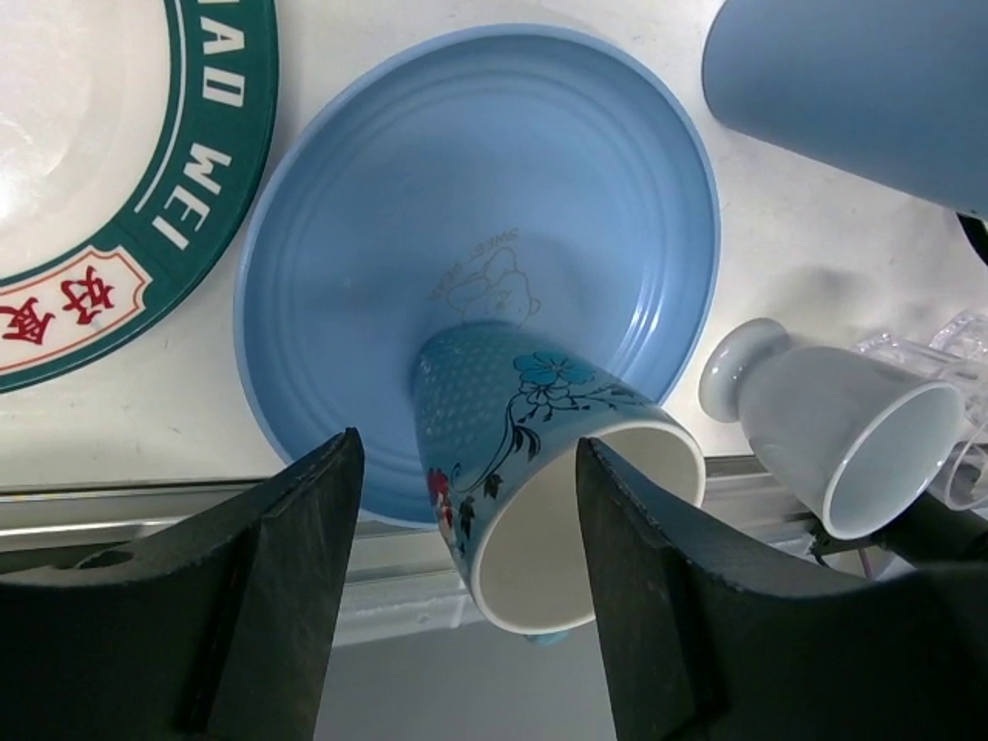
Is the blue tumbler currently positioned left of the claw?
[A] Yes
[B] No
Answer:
[B]
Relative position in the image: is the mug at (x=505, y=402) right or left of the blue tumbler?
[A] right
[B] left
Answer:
[B]
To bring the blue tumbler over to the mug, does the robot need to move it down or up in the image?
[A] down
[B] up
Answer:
[A]
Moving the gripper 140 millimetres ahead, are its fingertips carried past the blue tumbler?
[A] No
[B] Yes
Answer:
[B]
